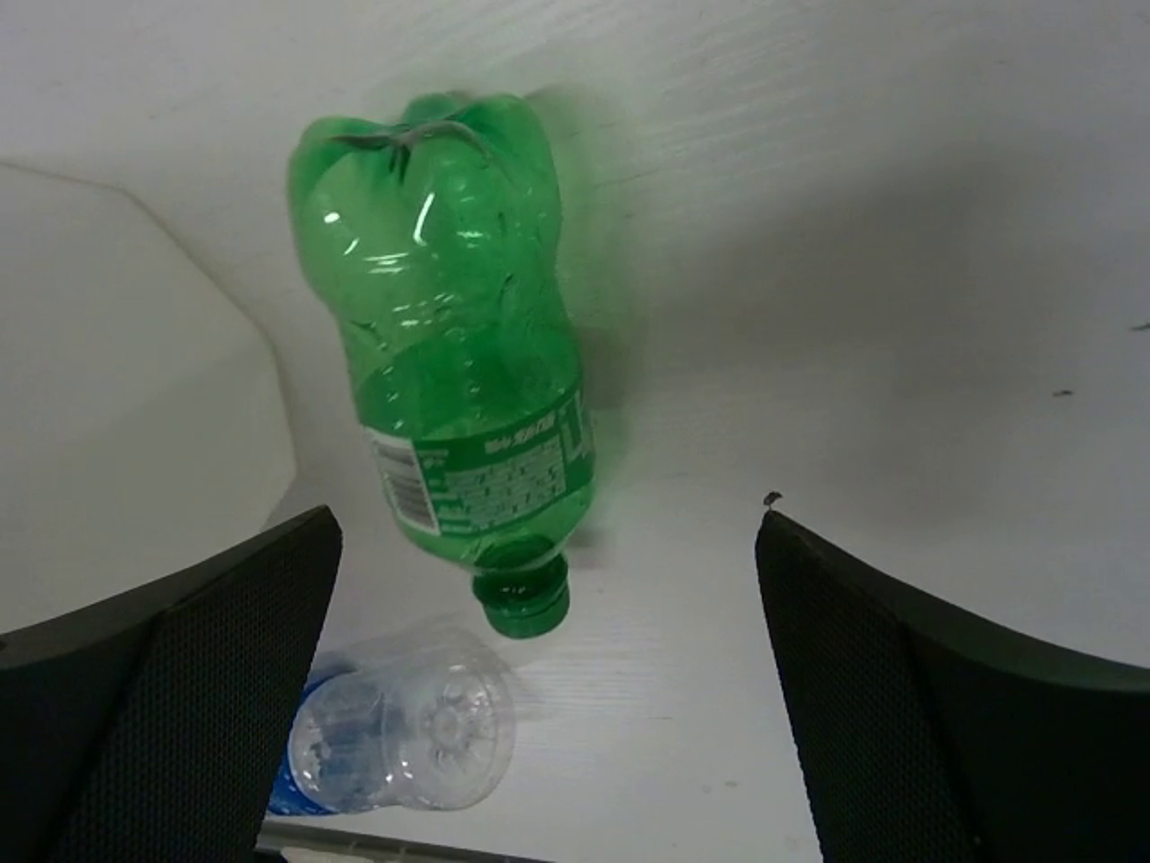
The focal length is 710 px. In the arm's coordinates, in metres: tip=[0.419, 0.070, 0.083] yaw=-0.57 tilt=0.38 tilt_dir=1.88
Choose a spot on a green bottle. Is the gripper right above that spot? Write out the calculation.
Green bottle: pixel (424, 216)
Where the gripper would land: (631, 353)
Gap right in the image ≈ -0.035 m
Gap up in the image ≈ 0.054 m
Image right, in the arm's axes = (cos(yaw), sin(yaw)) = (cos(-0.57), sin(-0.57)) = (0.842, -0.540)
Image up, in the arm's axes = (-sin(yaw), cos(yaw)) = (0.540, 0.842)
Move = gap right × image right + gap up × image up = -0.035 × (0.842, -0.540) + 0.054 × (0.540, 0.842) = (0.000, 0.064) m
Target = tip + move = (0.419, 0.070) + (0.000, 0.064) = (0.419, 0.134) m
Length of the move = √(0.000² + 0.064²) = 0.064 m
Lined up (within 0.02 m)? 0.064 ≥ 0.02, so no
